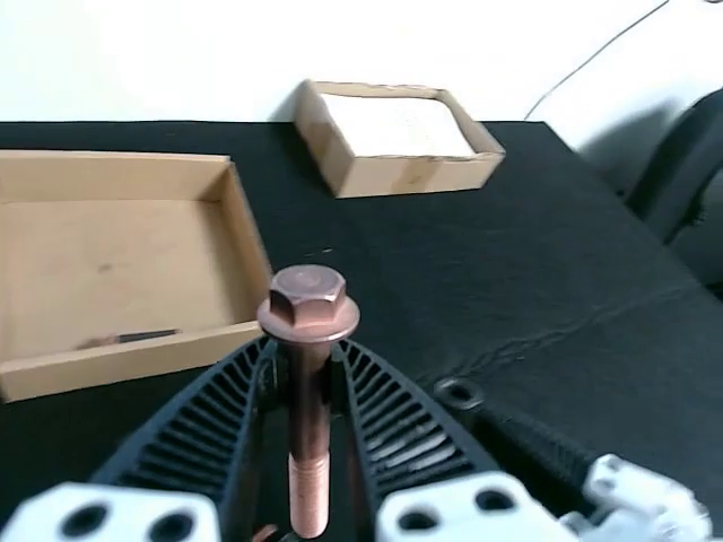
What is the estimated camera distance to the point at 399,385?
105mm

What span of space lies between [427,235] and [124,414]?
0.290m

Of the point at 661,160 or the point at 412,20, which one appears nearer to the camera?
the point at 412,20

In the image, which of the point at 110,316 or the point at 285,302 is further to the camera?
the point at 110,316

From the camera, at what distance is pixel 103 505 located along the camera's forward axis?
2.86 inches

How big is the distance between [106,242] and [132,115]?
151 millimetres

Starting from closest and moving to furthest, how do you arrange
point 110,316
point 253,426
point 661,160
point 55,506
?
point 55,506, point 253,426, point 110,316, point 661,160

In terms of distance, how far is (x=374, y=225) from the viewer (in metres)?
0.464

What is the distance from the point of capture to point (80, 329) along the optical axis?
0.323m

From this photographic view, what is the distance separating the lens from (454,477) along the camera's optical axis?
83 millimetres

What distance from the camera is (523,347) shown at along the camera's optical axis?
408 mm

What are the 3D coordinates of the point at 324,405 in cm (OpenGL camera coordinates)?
(-0.9, -3.2, -12.4)

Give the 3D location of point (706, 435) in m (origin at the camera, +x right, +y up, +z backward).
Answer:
(0.270, -0.126, -0.396)

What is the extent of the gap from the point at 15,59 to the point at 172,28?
0.386 feet

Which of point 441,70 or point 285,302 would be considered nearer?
point 285,302

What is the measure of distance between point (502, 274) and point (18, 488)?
0.380 metres

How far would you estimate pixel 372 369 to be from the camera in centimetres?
11.1

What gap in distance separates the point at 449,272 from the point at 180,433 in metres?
0.372

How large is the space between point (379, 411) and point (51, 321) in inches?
11.78

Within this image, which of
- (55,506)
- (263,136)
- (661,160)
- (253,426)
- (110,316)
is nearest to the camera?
(55,506)

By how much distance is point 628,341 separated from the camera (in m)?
0.444

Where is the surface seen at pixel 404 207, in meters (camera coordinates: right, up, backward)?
(0.044, 0.064, -0.494)

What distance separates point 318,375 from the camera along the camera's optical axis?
0.117 m
